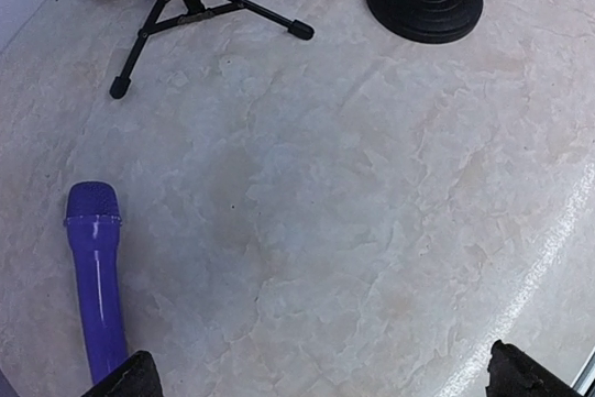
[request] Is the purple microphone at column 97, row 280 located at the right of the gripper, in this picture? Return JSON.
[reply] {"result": false}
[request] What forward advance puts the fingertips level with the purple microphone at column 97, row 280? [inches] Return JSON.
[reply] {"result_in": 5.3}
